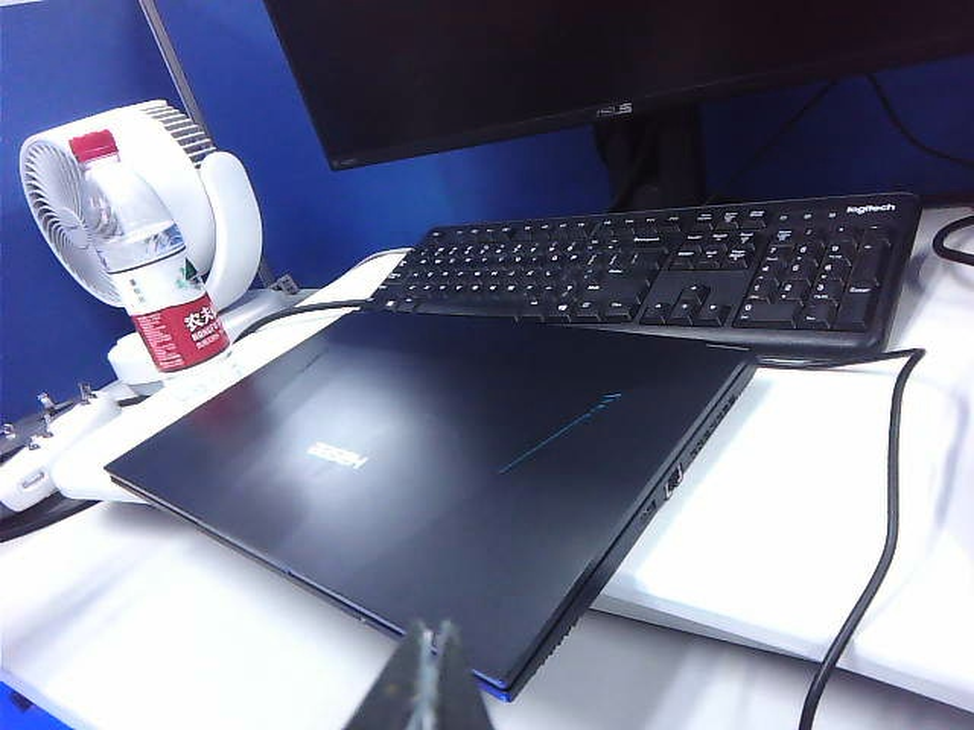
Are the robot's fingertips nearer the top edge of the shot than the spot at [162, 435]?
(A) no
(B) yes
A
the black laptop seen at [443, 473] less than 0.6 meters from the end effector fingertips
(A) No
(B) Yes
B
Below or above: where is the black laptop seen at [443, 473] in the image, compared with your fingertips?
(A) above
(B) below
A
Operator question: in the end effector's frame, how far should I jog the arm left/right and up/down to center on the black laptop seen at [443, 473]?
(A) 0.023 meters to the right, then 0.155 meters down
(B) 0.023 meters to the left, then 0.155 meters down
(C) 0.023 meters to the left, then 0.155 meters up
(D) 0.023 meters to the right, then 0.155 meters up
B
